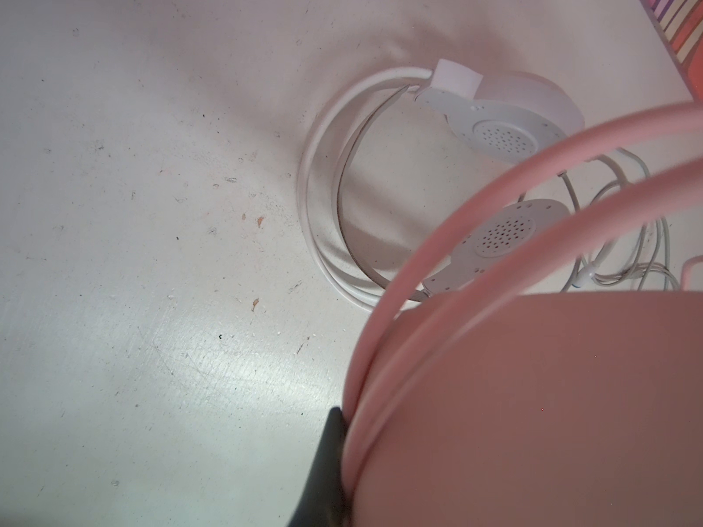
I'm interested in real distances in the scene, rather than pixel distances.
- What's the spatial distance between pixel [166, 233] and pixel [342, 265]? No need to be exact. Reply in plain English.
- Around 14 centimeters.
- In this picture, how far from the camera is pixel [342, 265]? No need to be exact. Reply in plain English.
- 27 centimeters, roughly.
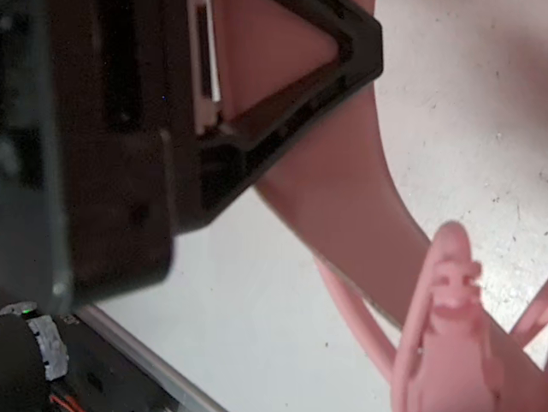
- What's the spatial distance between pixel [161, 266] and pixel [3, 24]? No need to be exact. Reply in plain English.
- Around 3 centimeters.
- In this picture, how far from the camera is pixel [484, 179]? No need to be exact. Reply in plain English.
- 20 centimeters, roughly.
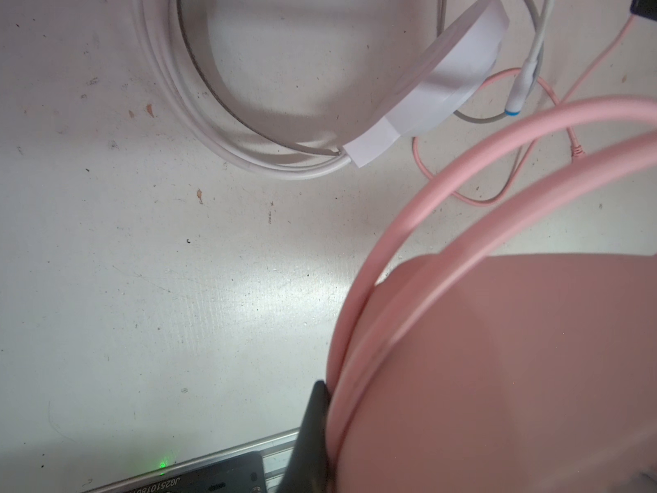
- What's the spatial distance between pixel [180, 236] and pixel [452, 58]? No need to be exact. Reply in plain English.
- Around 22 centimeters.
- In this picture, how far from the camera is pixel [321, 469]? No need to be exact. Reply in plain English.
- 6 centimeters, roughly.
